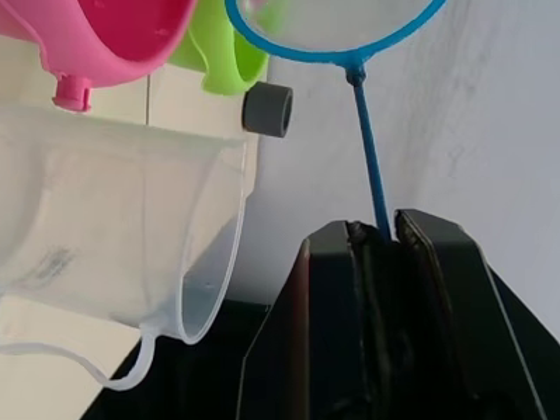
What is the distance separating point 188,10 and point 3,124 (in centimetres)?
9.8

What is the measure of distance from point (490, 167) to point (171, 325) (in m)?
0.634

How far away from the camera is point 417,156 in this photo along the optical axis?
771mm

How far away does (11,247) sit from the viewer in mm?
227

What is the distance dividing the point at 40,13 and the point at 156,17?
0.213 feet

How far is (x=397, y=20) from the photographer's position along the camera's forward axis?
0.552 feet

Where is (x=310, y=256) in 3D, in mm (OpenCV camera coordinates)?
(4, 6, 73)

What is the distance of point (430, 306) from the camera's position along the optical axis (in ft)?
0.209

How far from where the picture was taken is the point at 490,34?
69.5 cm

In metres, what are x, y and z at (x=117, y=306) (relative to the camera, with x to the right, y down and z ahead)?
(-0.067, 0.040, 0.229)

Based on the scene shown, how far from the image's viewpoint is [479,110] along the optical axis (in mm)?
730

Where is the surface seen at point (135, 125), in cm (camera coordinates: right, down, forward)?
(-6.2, -3.6, 24.0)

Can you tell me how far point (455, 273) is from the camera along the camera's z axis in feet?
0.218

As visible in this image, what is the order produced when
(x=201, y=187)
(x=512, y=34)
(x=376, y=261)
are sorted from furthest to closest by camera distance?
1. (x=512, y=34)
2. (x=201, y=187)
3. (x=376, y=261)

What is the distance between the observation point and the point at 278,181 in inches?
32.53

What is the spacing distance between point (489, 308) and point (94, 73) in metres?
0.133

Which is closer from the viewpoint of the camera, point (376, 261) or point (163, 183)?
point (376, 261)

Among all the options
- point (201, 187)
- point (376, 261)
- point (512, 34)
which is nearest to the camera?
point (376, 261)

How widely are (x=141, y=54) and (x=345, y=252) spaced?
5.34 inches

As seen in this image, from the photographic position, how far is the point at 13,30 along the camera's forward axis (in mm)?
143

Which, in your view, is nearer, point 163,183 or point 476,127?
point 163,183
